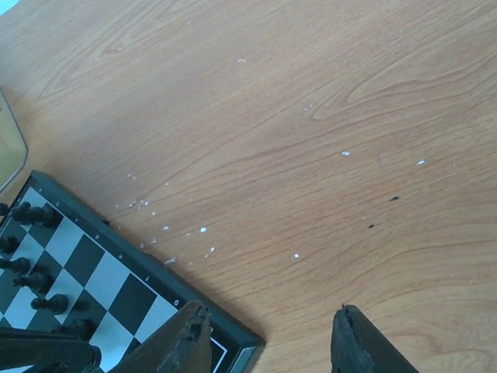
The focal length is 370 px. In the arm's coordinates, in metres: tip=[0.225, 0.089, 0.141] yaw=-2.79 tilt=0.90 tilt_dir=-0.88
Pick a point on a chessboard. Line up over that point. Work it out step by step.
Chessboard: at (119, 290)
Spot straight below the gripper: (367, 323)
Offset right in the picture ≈ -0.170 m
Offset up in the picture ≈ 0.023 m
Picture right, in the arm's axes = (cos(yaw), sin(yaw)) = (cos(-2.79), sin(-2.79)) = (-0.939, -0.344)
Picture up, in the arm's axes = (-sin(yaw), cos(yaw)) = (0.344, -0.939)
Move = offset right × picture right + offset up × picture up = -0.170 × (-0.939, -0.344) + 0.023 × (0.344, -0.939) = (0.168, 0.037) m
Goal = tip + move = (0.225, 0.089) + (0.168, 0.037) = (0.393, 0.126) m
Distance to move = √(0.168² + 0.037²) = 0.172 m
Lined up to begin with (within 0.02 m)? 0.172 ≥ 0.02, so no
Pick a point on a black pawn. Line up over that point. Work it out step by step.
Black pawn: at (56, 304)
Spot straight below the gripper: (367, 323)
Offset right in the picture ≈ -0.222 m
Offset up in the picture ≈ 0.013 m
Picture right, in the arm's axes = (cos(yaw), sin(yaw)) = (cos(-2.79), sin(-2.79)) = (-0.939, -0.344)
Picture up, in the arm's axes = (-sin(yaw), cos(yaw)) = (0.344, -0.939)
Move = offset right × picture right + offset up × picture up = -0.222 × (-0.939, -0.344) + 0.013 × (0.344, -0.939) = (0.213, 0.064) m
Goal = tip + move = (0.225, 0.089) + (0.213, 0.064) = (0.438, 0.153) m
Distance to move = √(0.213² + 0.064²) = 0.222 m
Lined up to begin with (within 0.02 m)? 0.222 ≥ 0.02, so no
